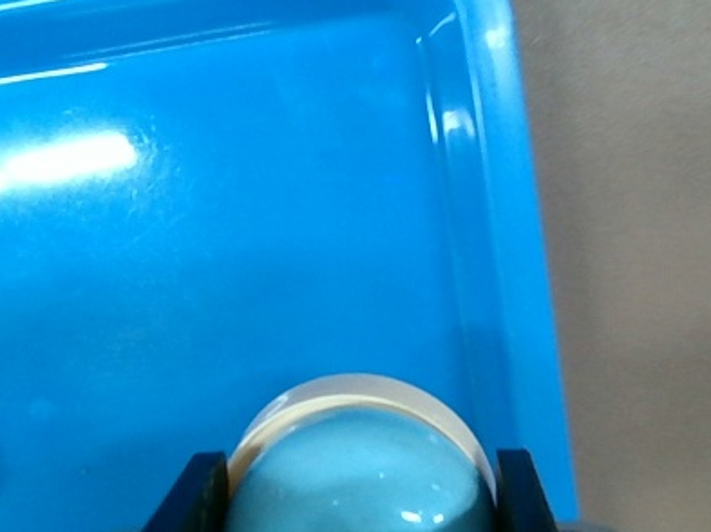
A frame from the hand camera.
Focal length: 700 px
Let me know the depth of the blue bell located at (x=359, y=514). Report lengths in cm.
13.4 cm.
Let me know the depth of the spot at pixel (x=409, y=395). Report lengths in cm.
15.7 cm.
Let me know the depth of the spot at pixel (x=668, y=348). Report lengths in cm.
21.8 cm.
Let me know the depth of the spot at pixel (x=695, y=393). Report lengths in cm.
22.0 cm.
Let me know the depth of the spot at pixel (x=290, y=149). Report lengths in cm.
21.8 cm.
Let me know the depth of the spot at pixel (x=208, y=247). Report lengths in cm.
22.6 cm.
